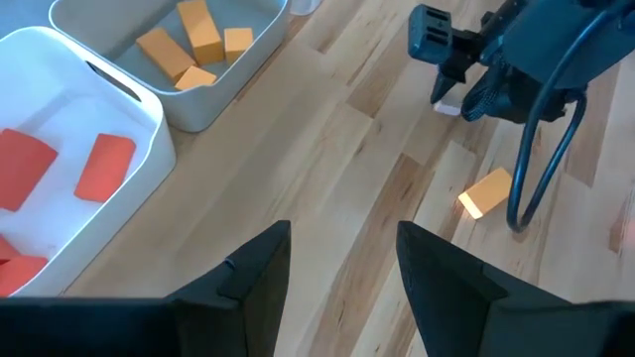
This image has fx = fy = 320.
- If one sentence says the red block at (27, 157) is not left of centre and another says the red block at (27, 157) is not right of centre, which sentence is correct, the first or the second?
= the second
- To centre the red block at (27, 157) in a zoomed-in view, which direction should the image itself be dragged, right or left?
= right
